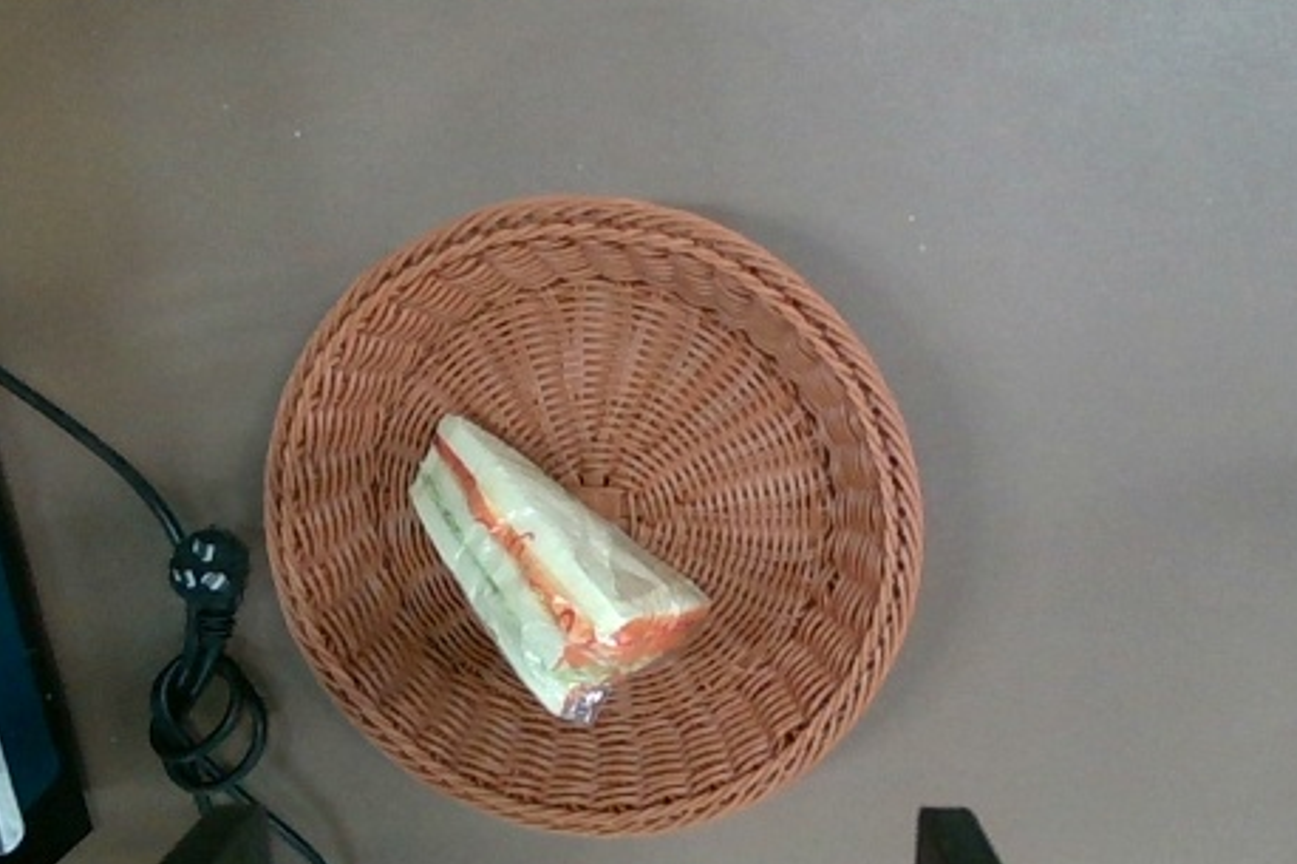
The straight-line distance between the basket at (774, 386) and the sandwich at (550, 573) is 141 millimeters.
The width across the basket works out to 294 millimeters.
